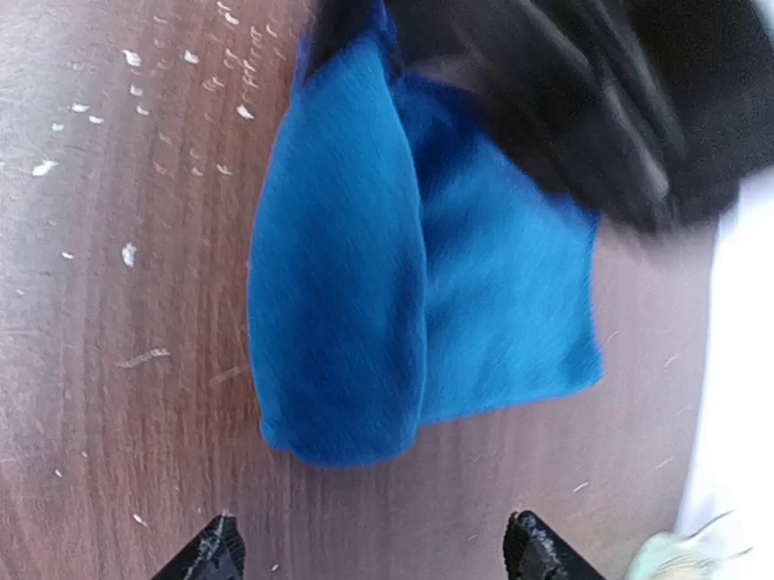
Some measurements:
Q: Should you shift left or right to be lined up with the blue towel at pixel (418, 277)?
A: right
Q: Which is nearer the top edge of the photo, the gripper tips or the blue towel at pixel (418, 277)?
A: the blue towel at pixel (418, 277)
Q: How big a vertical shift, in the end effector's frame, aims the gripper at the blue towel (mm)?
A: up: 47
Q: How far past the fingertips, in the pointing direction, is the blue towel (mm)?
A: 47
